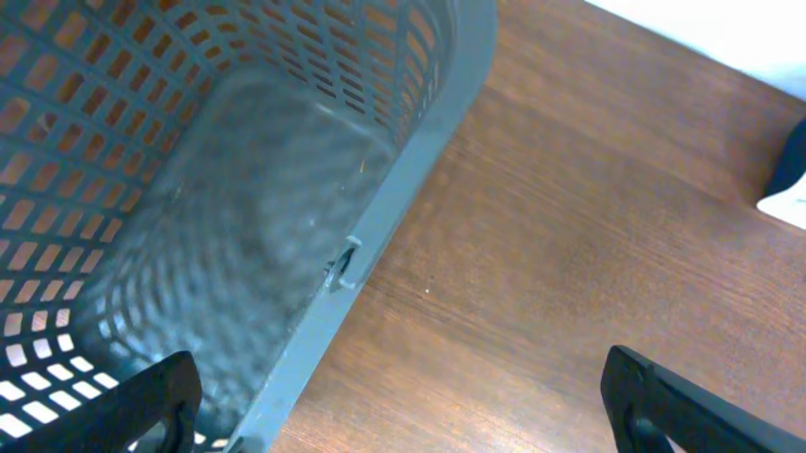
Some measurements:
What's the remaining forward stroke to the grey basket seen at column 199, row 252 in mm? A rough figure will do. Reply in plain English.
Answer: 311 mm in the pointing direction.
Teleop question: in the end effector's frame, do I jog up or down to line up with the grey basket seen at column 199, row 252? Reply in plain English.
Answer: Shift down.
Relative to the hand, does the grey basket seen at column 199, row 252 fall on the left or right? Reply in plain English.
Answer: Confirmed: left.
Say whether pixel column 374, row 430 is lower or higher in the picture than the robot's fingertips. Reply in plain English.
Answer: In the picture, pixel column 374, row 430 appears lower than the robot's fingertips.
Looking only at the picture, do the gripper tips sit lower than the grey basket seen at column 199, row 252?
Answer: Yes.
